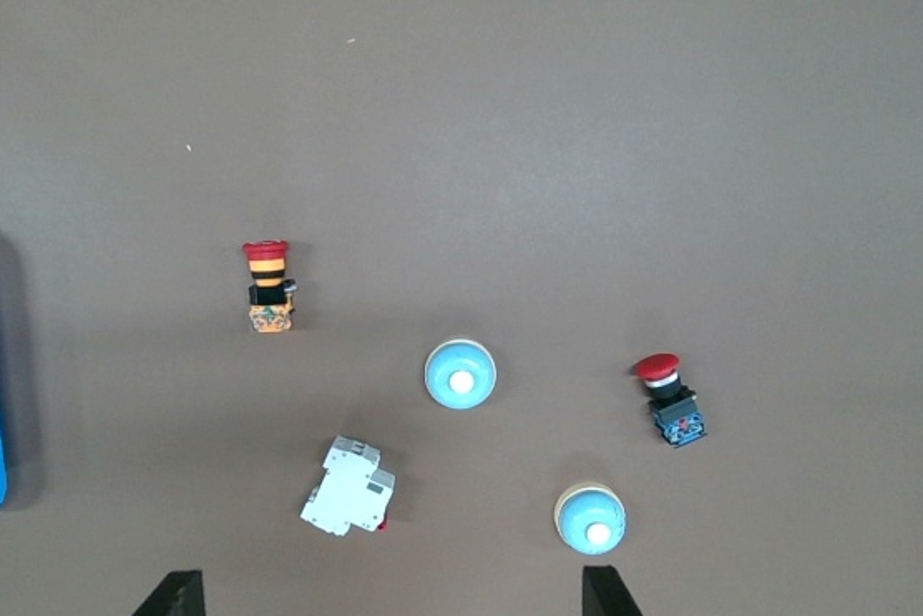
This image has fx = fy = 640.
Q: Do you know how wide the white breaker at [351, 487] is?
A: I'd put it at 6.2 centimetres.
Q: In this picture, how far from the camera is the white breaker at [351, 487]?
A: It's 56.6 centimetres away.
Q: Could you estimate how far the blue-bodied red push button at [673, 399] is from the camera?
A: Its depth is about 56.1 centimetres.
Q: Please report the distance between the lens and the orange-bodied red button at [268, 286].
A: I'd estimate 54.4 centimetres.
